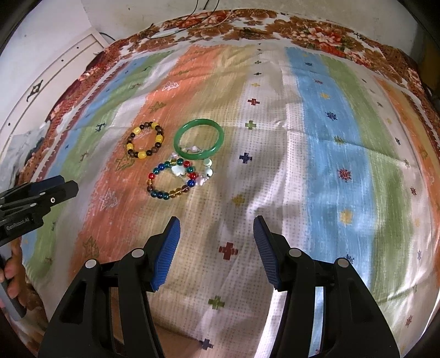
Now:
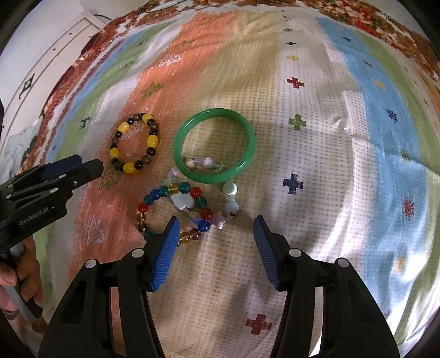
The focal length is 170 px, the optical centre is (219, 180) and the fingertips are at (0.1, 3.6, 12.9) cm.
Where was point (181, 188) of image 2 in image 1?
[178, 162]
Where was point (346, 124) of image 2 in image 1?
[284, 123]
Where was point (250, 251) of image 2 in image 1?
[220, 198]
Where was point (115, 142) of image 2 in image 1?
[130, 140]
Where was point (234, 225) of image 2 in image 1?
[210, 182]
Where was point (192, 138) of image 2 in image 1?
[185, 136]
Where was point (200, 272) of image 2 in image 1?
[187, 212]
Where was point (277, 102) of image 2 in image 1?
[238, 114]
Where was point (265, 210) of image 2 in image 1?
[228, 172]
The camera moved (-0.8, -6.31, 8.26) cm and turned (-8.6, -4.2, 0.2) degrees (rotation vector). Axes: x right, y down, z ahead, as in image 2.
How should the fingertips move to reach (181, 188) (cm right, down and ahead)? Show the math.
Match in image 1: (178, 162)
Lens distortion: small
With the camera's turn undone = (178, 162) rotated by (8.6, 4.2, -0.2) degrees = (190, 136)
Parallax in y = 136 − 188 = -52 px
Pixels from centre = 136 − 180 = -44 px
Depth = (focal length × move down − pixels from centre × move ahead) ÷ parallax = (170 × (-6.31) − (-44) × 8.26) ÷ (-52) = (-1072.7 − (-363.44)) ÷ (-52) = -709.26 ÷ (-52) = 13.6 cm
Right of the camera = (x − centre x) × depth ÷ focal length = (181 − 219) × 13.6 ÷ 170 = -3.0 cm
Down from the camera = (y − centre y) × depth ÷ focal length = (188 − 180) × 13.6 ÷ 170 = 0.6 cm
From the fingertips = (right, down, depth) − fingertips = (-3.0, 0.6, 13.6) − (0.1, 3.6, 12.9) = (-3.1, -3.0, 0.7) cm
Would the fingertips close on that exact spot? no
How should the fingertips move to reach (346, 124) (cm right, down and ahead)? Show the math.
Match in image 1: (284, 123)
Lens distortion: too large to triangulate
Depth ≈ 12.2 cm
Right of the camera ≈ 12.1 cm
Down from the camera ≈ -5.3 cm
From the fingertips = (right, down, depth) − fingertips = (12.1, -5.3, 12.2) − (0.1, 3.6, 12.9) = (12.0, -8.9, -0.7) cm
Would the fingertips close on that exact spot? no
